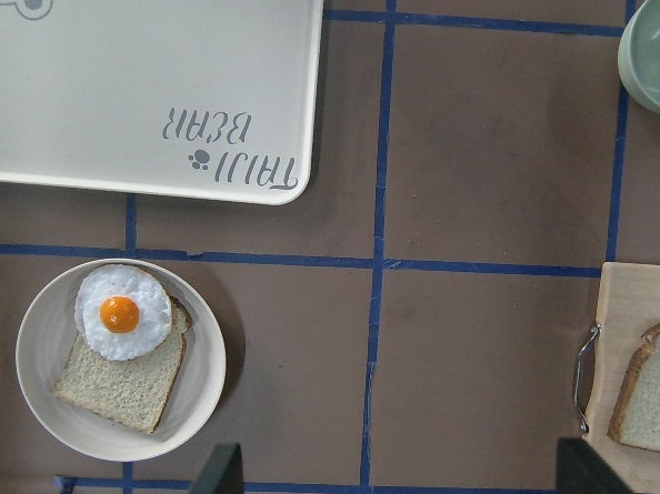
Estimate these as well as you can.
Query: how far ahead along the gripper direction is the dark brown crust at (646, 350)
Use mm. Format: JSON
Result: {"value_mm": 346}
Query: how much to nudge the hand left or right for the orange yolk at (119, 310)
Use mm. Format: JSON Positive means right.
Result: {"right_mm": -232}
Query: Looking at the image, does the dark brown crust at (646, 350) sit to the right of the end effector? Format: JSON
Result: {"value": true}
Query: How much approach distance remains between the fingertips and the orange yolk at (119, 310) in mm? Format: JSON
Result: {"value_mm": 314}
